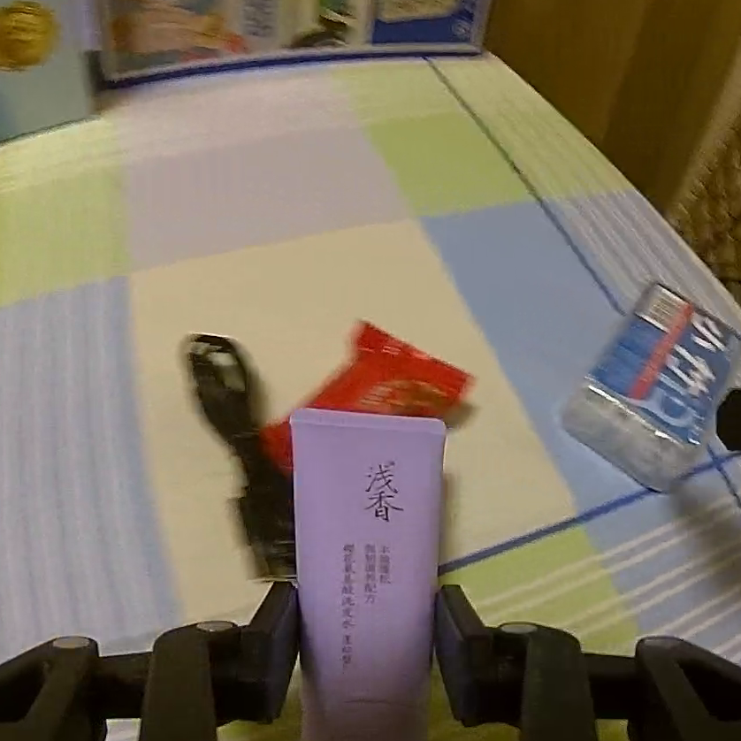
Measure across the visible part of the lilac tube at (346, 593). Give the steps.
Physical span: about 2.7 cm
Opposite edges: (298, 592), (434, 595)
Span in the image = sqrt((434 - 298)^2 + (595 - 592)^2) = 136 px
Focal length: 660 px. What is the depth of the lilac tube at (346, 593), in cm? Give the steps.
Distance = focal length * physical span / span in the image = 660 * 2.7 / 136 = 13.1 cm
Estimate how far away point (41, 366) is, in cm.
25.3
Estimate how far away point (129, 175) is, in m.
0.33
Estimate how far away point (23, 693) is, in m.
0.08
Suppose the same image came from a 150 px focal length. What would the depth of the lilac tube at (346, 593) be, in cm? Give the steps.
Distance = focal length * physical span / span in the image = 150 * 2.7 / 136 = 3.0 cm
